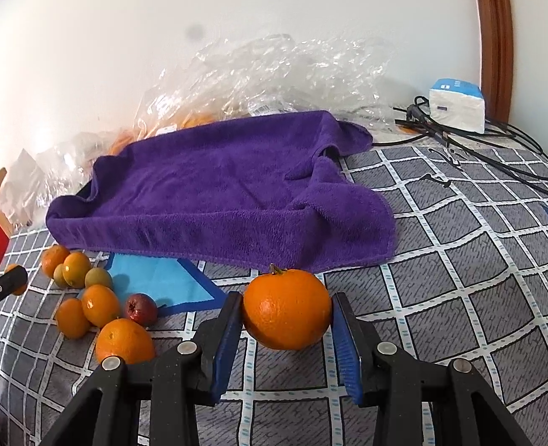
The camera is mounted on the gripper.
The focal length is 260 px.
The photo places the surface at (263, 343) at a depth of 10 cm.
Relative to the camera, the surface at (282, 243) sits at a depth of 16 cm.
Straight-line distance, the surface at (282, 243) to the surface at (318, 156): 10 cm.
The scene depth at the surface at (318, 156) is 22 cm.
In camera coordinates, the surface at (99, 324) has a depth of 15 cm.
